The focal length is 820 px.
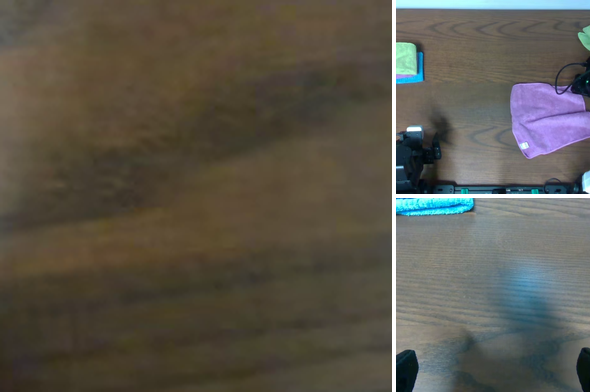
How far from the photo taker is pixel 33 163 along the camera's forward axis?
8.7 centimetres

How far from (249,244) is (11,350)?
0.028 metres

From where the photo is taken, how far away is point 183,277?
0.292ft

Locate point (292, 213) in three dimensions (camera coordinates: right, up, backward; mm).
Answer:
(9, -2, -89)

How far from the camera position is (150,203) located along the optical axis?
0.088 m

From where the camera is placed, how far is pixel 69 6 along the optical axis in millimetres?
85

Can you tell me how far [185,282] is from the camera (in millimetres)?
89

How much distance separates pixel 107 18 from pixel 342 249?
1.32 inches

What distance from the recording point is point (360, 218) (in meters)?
0.089

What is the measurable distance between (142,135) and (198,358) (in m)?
0.025

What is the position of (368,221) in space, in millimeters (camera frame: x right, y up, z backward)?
(17, -3, -90)

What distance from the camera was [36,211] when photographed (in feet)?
0.286

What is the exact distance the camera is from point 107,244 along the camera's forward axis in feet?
0.289

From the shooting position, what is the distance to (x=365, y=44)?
87 millimetres

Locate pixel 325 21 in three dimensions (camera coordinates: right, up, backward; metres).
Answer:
(0.012, 0.017, -0.087)
